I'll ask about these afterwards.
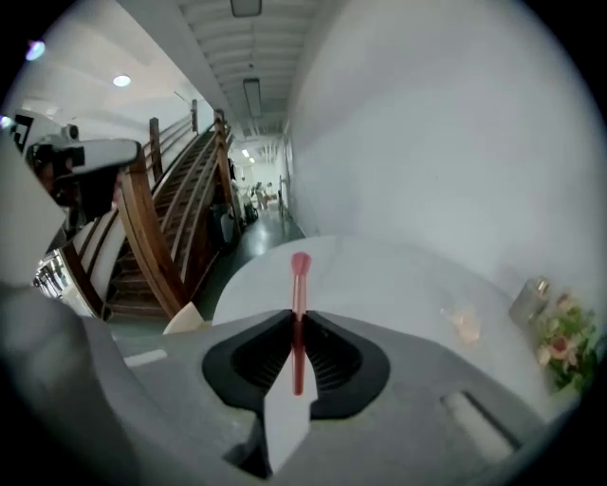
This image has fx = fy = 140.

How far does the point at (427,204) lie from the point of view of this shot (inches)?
14.0
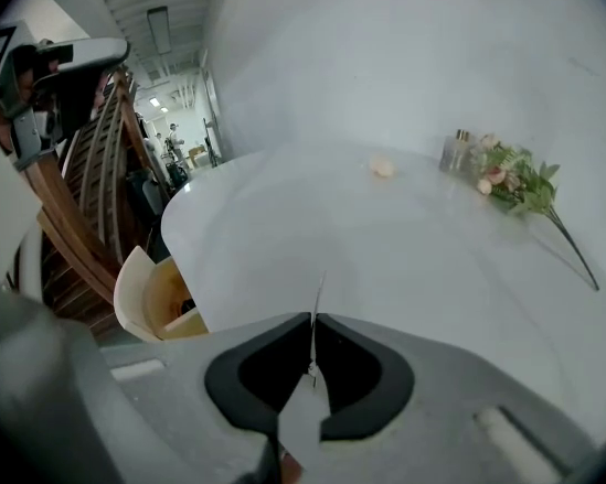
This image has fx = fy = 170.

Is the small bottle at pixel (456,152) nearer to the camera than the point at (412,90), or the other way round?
small bottle at pixel (456,152)
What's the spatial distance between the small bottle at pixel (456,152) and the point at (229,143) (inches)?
115.1
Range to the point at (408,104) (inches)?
11.8
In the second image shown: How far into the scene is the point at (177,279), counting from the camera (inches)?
16.3
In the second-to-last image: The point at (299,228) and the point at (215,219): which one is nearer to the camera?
point at (215,219)
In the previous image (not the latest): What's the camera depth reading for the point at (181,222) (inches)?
41.2
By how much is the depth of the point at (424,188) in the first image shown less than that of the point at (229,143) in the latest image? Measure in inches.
77.2
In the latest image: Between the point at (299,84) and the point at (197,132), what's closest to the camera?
point at (299,84)
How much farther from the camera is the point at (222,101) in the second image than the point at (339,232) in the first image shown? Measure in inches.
23.0
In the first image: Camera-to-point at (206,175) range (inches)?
64.8
